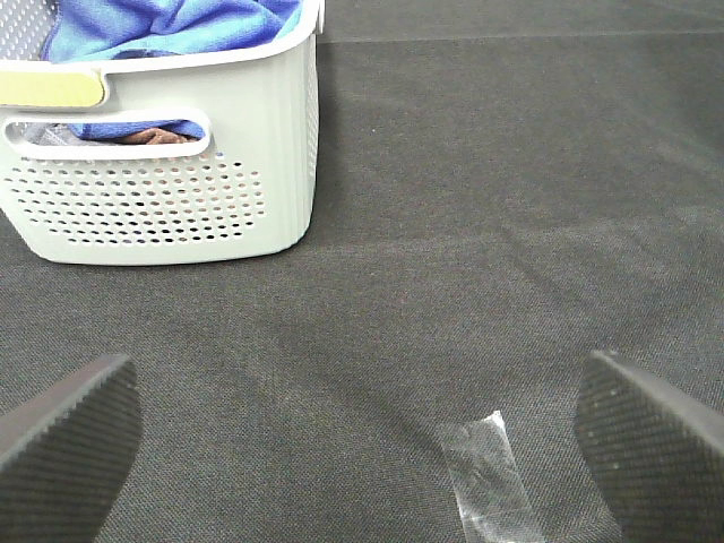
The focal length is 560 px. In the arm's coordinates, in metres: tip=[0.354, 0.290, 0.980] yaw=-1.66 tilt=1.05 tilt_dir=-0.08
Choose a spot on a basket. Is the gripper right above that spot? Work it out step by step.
Basket: pixel (170, 194)
Spot straight below the gripper: below the image
Error right in the image ~ -0.130 m
Error up in the image ~ 0.223 m
Image right, in the arm's axes = (cos(yaw), sin(yaw)) = (cos(-1.66), sin(-1.66)) = (-0.089, -0.996)
Image up, in the arm's axes = (-sin(yaw), cos(yaw)) = (0.996, -0.089)
Move = error right * image right + error up * image up = -0.130 * (-0.089, -0.996) + 0.223 * (0.996, -0.089) = (0.234, 0.110) m
Target = tip + move = (0.354, 0.290) + (0.234, 0.110) = (0.588, 0.400) m
Distance to move = sqrt(0.234**2 + 0.110**2) = 0.259 m
Lined up (within 0.02 m)? 0.259 >= 0.02, so no
